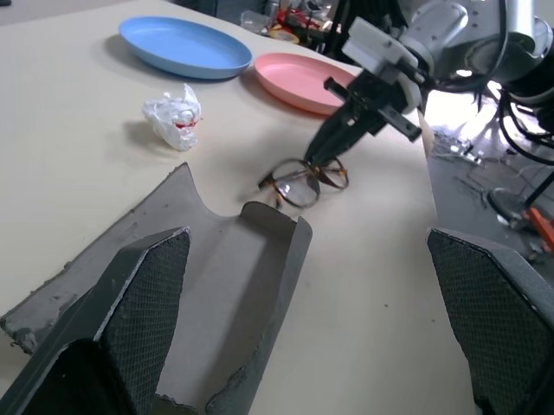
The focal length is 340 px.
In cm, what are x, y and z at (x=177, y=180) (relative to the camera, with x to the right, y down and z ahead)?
(-7.9, -2.2, 26.7)

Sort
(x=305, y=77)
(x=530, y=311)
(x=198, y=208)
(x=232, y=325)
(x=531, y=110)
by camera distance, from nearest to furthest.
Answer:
(x=530, y=311) < (x=232, y=325) < (x=198, y=208) < (x=531, y=110) < (x=305, y=77)

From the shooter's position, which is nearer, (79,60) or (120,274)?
(120,274)

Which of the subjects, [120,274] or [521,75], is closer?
[120,274]

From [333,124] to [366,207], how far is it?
88mm

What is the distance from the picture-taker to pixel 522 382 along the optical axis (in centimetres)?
6.2

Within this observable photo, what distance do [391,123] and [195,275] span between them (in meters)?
0.201

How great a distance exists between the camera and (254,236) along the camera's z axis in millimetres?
268

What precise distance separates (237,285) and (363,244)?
12.3cm

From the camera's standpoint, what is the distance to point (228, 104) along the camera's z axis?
438 millimetres

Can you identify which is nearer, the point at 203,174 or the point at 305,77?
the point at 203,174

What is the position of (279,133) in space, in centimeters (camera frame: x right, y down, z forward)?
(0.0, -9.1, 41.2)

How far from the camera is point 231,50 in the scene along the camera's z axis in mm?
564

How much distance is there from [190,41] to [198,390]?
21.73 inches

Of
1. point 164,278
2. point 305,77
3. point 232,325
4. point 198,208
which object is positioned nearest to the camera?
point 164,278

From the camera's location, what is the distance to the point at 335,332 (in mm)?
224

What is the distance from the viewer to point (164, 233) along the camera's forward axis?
9.1 centimetres

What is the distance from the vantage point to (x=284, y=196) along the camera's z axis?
12.49 inches

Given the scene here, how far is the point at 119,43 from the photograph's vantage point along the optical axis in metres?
0.496

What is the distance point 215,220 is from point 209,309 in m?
0.080

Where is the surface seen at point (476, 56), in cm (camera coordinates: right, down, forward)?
(17.9, -13.8, 30.7)

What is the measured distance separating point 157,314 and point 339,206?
0.268 meters

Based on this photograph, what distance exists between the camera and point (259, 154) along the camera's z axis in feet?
1.193
